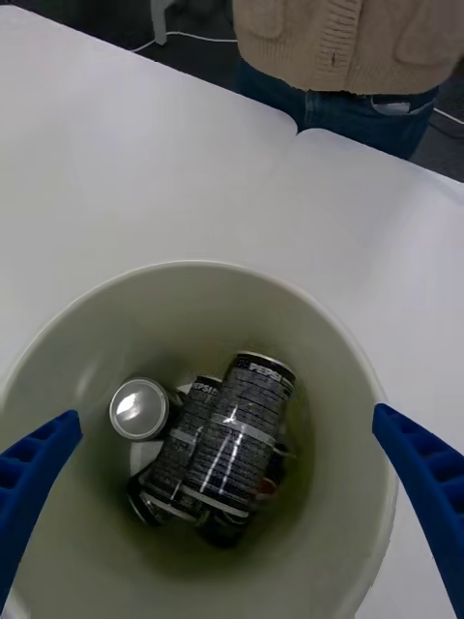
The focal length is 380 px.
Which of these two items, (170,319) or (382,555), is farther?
(170,319)

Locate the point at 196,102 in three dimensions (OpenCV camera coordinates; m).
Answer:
(-0.055, -0.340, 0.613)

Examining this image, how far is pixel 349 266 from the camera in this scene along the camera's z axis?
1.637 feet

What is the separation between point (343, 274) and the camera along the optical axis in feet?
1.621

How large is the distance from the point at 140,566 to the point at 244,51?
0.653 metres

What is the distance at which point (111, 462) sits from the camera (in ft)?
1.077

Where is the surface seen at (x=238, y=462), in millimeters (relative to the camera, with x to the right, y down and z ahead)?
(5, 102, 257)

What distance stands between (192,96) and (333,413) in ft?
1.883

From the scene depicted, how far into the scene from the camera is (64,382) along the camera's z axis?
252mm

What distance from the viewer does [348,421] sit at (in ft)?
0.759

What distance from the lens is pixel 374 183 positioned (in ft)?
1.822

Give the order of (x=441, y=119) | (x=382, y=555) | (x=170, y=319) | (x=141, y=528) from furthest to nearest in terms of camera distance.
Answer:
(x=441, y=119) > (x=141, y=528) > (x=170, y=319) > (x=382, y=555)

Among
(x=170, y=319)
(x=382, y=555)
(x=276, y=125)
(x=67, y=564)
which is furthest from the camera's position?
(x=276, y=125)

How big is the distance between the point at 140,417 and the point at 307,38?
1.640ft

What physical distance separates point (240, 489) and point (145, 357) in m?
0.129

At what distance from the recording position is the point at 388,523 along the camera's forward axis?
0.585 feet

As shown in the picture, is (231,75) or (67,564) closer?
(67,564)

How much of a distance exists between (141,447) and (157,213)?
0.310m

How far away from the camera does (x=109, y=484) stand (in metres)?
0.312

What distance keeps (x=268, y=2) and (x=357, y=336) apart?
0.437 m

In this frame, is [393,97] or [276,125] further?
[276,125]

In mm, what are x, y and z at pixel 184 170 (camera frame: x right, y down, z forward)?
(-68, -206, 555)

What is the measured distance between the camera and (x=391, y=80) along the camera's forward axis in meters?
0.504
